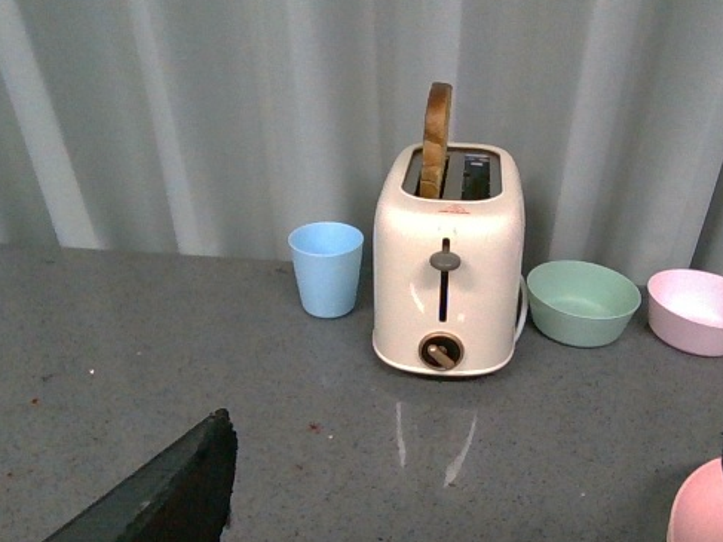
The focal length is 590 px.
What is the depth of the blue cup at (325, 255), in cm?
67.0
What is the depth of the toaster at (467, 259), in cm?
50.2
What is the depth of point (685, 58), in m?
0.599
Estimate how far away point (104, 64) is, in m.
0.666
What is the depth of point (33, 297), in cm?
67.6
